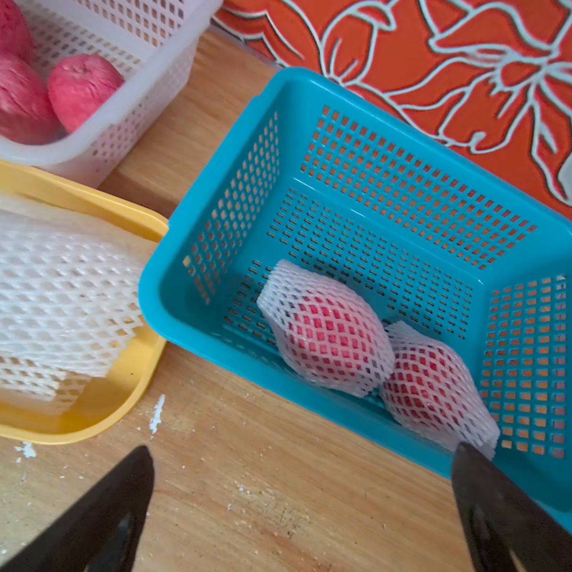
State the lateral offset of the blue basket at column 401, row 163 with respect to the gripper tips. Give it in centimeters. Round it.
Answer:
Right: 10 centimeters
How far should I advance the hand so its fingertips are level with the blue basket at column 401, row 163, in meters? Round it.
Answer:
0.28 meters
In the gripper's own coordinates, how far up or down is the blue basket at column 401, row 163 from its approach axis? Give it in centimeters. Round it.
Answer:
Up: 4 centimeters
